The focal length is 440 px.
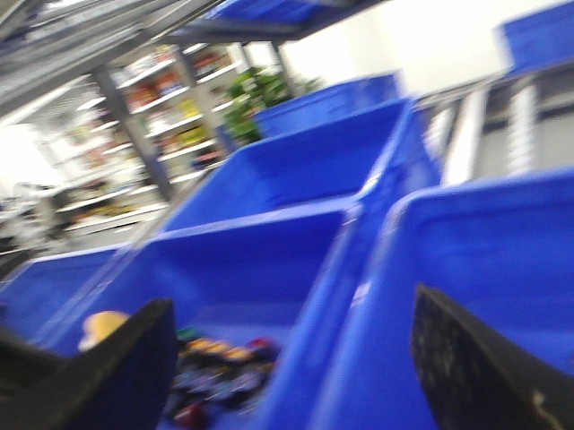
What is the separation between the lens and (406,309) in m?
0.416

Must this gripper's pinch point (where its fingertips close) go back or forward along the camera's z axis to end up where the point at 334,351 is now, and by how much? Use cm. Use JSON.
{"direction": "forward", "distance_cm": 27.4}

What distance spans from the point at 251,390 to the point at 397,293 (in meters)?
0.248

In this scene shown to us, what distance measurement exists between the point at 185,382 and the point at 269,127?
122.1cm

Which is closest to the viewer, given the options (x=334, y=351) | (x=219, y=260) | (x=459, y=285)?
(x=334, y=351)

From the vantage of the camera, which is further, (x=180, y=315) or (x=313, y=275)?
(x=180, y=315)

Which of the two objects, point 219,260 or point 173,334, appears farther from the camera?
point 219,260

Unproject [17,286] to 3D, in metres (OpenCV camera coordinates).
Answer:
(-0.608, 0.186, 1.016)

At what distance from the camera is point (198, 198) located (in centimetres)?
85.3

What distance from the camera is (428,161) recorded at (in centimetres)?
72.6

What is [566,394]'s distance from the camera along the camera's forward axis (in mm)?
68

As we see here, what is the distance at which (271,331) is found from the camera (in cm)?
65.7

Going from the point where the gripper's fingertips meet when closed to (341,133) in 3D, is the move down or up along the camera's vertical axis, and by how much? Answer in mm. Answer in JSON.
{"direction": "up", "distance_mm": 165}

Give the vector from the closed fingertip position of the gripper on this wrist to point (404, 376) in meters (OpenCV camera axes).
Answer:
(0.101, 0.117, 0.269)

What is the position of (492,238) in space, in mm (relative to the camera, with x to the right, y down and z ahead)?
(214, 35, 457)

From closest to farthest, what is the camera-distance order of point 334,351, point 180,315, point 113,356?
1. point 113,356
2. point 334,351
3. point 180,315

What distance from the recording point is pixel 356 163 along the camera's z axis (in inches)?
33.53

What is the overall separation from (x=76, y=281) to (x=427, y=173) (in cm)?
76.3

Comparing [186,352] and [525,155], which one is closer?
[186,352]

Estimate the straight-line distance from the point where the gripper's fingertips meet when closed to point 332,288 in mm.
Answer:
310

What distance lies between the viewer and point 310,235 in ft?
1.894

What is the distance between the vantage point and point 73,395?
72 millimetres

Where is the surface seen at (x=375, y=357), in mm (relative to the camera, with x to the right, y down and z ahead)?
(73, 123, 355)

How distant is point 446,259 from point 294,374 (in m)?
0.233

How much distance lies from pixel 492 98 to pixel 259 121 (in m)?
0.909

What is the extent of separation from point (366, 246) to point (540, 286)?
0.183 m

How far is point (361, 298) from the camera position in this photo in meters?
0.380
